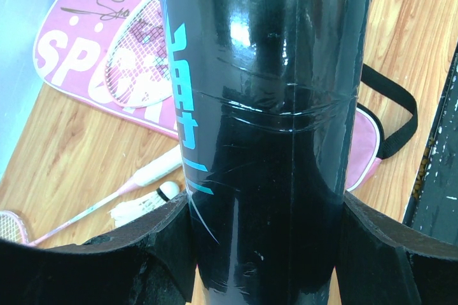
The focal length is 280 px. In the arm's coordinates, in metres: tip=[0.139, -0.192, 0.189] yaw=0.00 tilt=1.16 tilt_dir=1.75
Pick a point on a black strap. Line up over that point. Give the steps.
Black strap: at (381, 84)
Where the gripper would land: (268, 187)
Error right in the picture ≈ 0.067 m
Error up in the picture ≈ 0.135 m
Picture right, in the arm's axes = (cos(yaw), sin(yaw)) = (cos(0.00), sin(0.00)) = (1.000, 0.000)
Picture up, in the arm's axes = (-sin(yaw), cos(yaw)) = (0.000, 1.000)
Move = error right × picture right + error up × picture up = 0.067 × (1.000, 0.000) + 0.135 × (0.000, 1.000) = (0.067, 0.135) m
Goal = tip + move = (0.139, -0.192) + (0.067, 0.135) = (0.206, -0.057) m
Length of the move = √(0.067² + 0.135²) = 0.151 m
Lined up before moving (within 0.02 m)? 0.151 ≥ 0.02, so no
